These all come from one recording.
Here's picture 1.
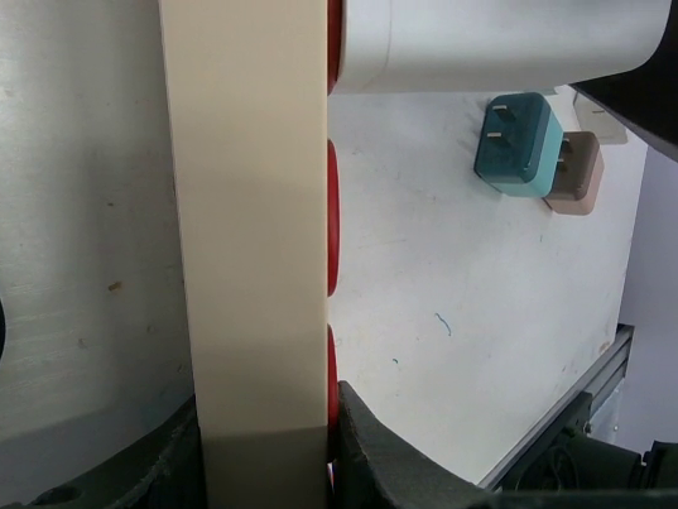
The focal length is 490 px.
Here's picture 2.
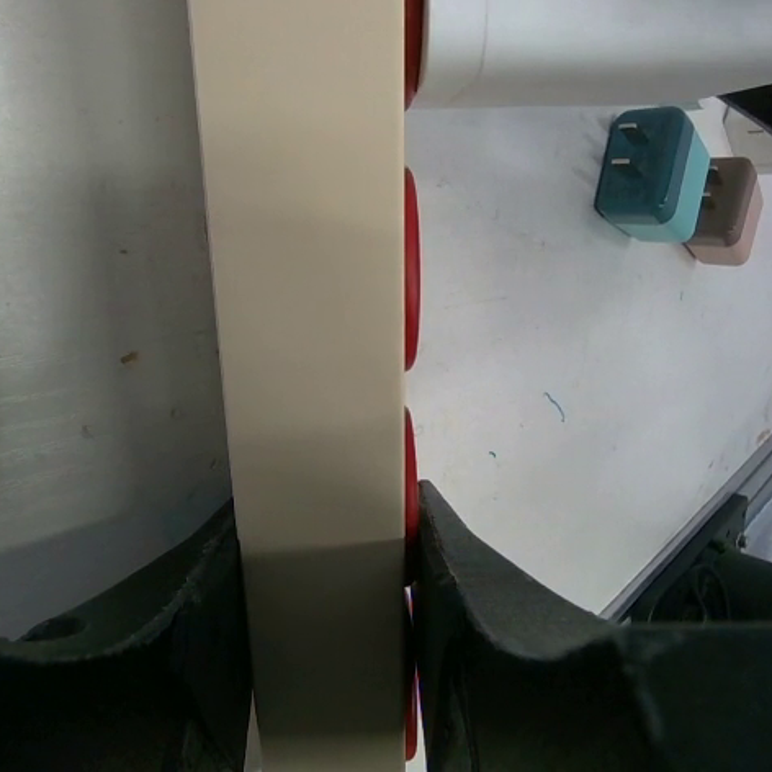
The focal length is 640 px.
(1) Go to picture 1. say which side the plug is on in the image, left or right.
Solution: right
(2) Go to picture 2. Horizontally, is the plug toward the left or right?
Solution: right
